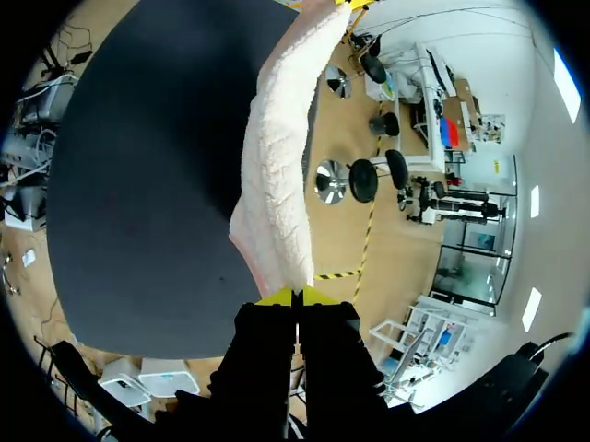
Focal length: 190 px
How far away does the spot at (x=449, y=107) sit from the point where this was shot? A rough figure will do. Use a full sentence.
=> Seen from the camera, the spot at (x=449, y=107) lies at a depth of 5 ft.
How far away does the spot at (x=332, y=105) sit from the point where this was shot? A rough figure will do. Use a full sentence.
=> Seen from the camera, the spot at (x=332, y=105) lies at a depth of 5 ft.
How far away does the spot at (x=328, y=283) sit from the point where this was shot? A rough figure will do. Use a full sentence.
=> Seen from the camera, the spot at (x=328, y=283) lies at a depth of 5 ft.
